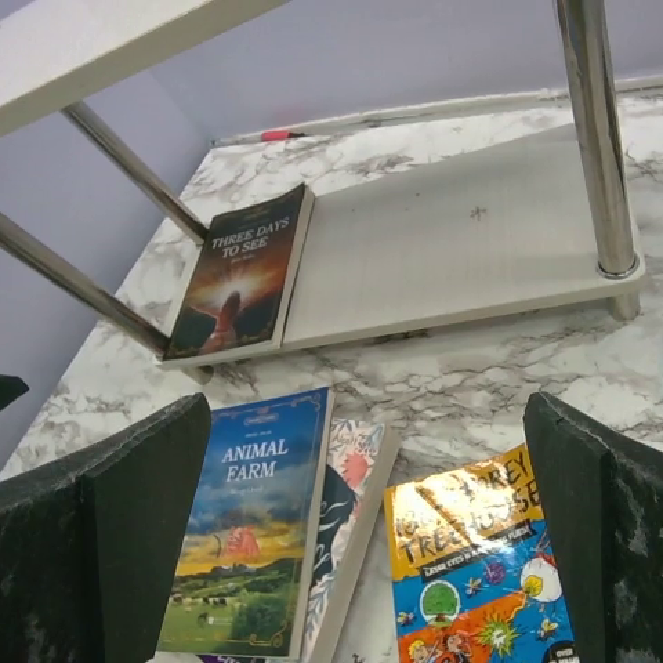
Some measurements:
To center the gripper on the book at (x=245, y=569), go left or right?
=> Left
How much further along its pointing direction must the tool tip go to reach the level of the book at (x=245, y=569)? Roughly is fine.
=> 5cm
